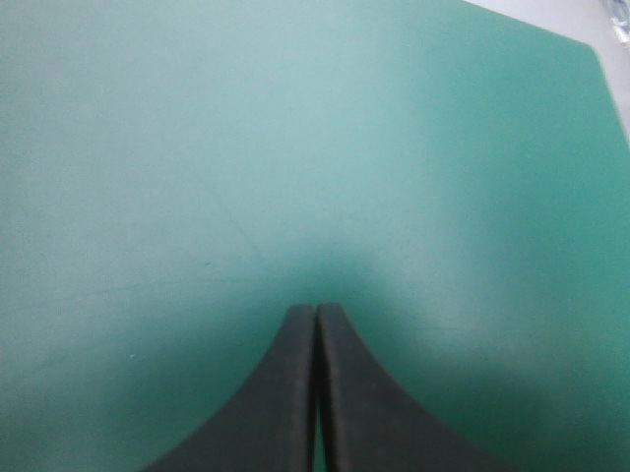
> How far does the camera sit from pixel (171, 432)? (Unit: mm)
It's roughly 279 mm from the lens.
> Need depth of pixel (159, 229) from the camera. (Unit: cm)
Roughly 31.1 cm from the viewpoint.
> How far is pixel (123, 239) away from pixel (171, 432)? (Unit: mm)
Close to 115 mm.
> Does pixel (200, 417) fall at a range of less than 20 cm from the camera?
no
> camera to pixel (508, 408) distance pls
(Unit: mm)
448 mm or so.
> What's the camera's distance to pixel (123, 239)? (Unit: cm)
I'd estimate 29.5 cm.
